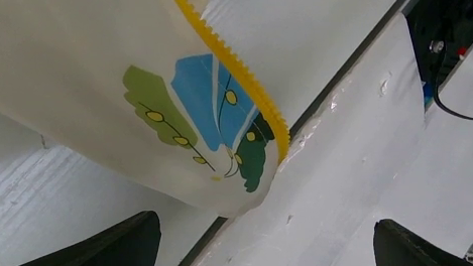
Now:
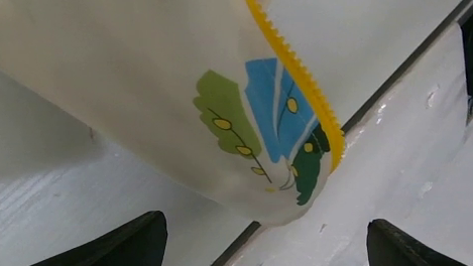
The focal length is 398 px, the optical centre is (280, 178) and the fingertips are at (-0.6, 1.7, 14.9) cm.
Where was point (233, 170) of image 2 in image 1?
[176, 161]
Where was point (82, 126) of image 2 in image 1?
[26, 129]
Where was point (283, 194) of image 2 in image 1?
[230, 182]
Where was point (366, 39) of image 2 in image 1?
[312, 34]
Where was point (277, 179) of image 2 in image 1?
[220, 167]
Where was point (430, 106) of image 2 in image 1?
[384, 94]
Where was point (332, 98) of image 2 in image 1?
[281, 91]
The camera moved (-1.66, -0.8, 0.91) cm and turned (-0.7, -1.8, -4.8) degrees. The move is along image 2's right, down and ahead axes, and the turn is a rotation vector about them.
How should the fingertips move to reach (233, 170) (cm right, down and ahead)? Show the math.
In image 1: (176, 161)
Lens distortion: small
With the camera's turn undone = (176, 161) rotated by (0.7, 1.8, 4.8) degrees = (191, 148)
Shift in x = 191 − 233 = -42 px
Pixels from centre = 191 − 280 = -89 px
Depth = (focal length × move right − pixels from centre × move ahead) ÷ shift = (398 × (-1.66) − (-89) × 0.91) ÷ (-42) = (-660.68 − (-80.99)) ÷ (-42) = -579.69 ÷ (-42) = 13.8 cm
Right of the camera = (x − centre x) × depth ÷ focal length = (233 − 280) × 13.8 ÷ 398 = -1.6 cm
Down from the camera = (y − centre y) × depth ÷ focal length = (170 − 178) × 13.8 ÷ 398 = -0.3 cm
From the fingertips = (right, down, depth) − fingertips = (-1.6, -0.3, 13.8) − (-0.6, 1.7, 14.9) = (-1.0, -2.0, -1.1) cm
Between the fingers? no
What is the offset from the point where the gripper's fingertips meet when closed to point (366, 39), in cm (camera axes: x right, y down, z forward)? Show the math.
In image 1: (312, 34)
Lens distortion: small
With the camera's turn undone = (312, 34) rotated by (0.7, 1.8, 4.8) degrees = (337, 32)
Shift in x = 337 − 366 = -29 px
Pixels from centre = 337 − 280 = 57 px
Depth = (focal length × move right − pixels from centre × move ahead) ÷ shift = (398 × (-1.66) − 57 × 0.91) ÷ (-29) = (-660.68 − 51.87) ÷ (-29) = -712.55 ÷ (-29) = 24.6 cm
Right of the camera = (x − centre x) × depth ÷ focal length = (366 − 280) × 24.6 ÷ 398 = 5.3 cm
Down from the camera = (y − centre y) × depth ÷ focal length = (39 − 178) × 24.6 ÷ 398 = -8.6 cm
From the fingertips = (right, down, depth) − fingertips = (5.3, -8.6, 24.6) − (-0.6, 1.7, 14.9) = (5.9, -10.3, 9.7) cm
Between the fingers? no
